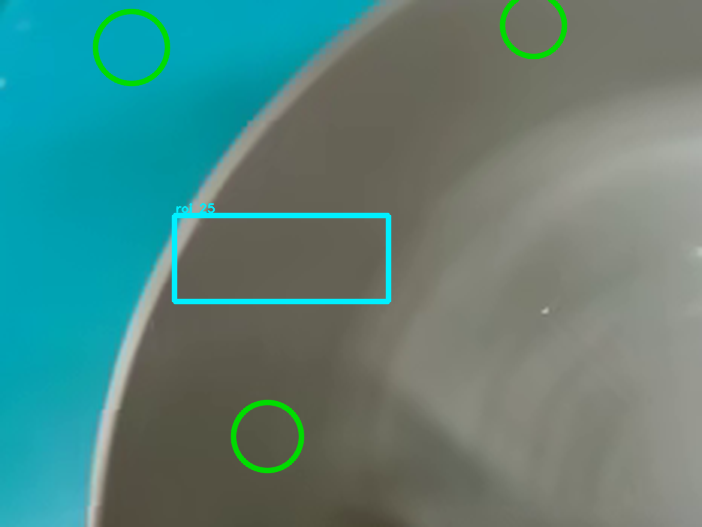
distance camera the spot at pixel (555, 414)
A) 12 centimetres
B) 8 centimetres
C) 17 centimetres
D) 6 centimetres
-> A
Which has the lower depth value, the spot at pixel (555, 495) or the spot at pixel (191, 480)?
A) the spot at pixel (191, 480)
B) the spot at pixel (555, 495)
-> A
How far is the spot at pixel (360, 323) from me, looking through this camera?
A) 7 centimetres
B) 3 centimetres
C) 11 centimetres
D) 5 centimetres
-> C
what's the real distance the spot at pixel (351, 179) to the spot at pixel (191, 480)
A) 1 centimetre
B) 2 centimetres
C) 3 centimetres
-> C
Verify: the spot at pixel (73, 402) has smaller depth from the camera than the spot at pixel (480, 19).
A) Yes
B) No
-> B
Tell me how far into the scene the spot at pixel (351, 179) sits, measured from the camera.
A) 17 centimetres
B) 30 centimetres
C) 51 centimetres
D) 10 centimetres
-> D
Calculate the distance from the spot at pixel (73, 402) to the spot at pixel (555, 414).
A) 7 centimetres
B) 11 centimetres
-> A
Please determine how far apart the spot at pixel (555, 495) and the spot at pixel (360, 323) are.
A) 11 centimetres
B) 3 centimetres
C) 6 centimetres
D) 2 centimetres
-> B
